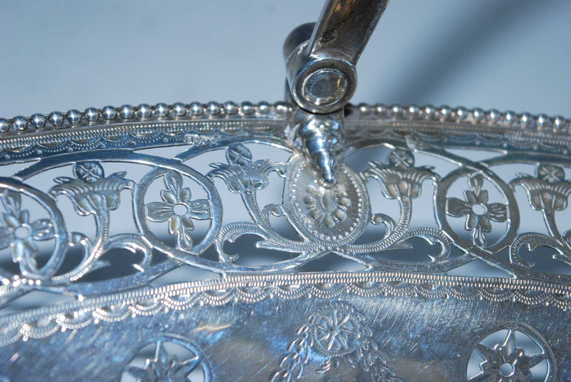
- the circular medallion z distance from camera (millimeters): 212
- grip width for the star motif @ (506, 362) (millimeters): 15
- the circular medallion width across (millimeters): 18
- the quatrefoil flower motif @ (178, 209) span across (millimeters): 13
